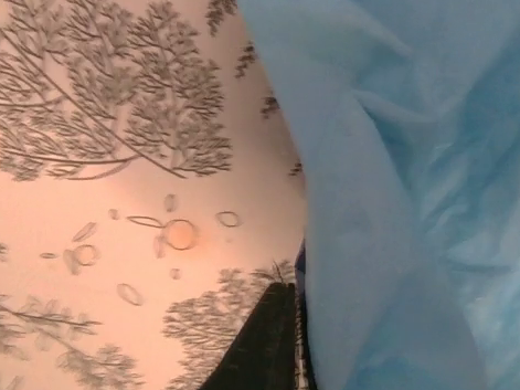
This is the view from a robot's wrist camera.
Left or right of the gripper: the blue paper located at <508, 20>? Right.
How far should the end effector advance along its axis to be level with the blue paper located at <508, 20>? ~5.9 cm.
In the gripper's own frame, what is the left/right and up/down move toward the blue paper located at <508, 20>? Right by 5.4 cm, up by 4.5 cm.
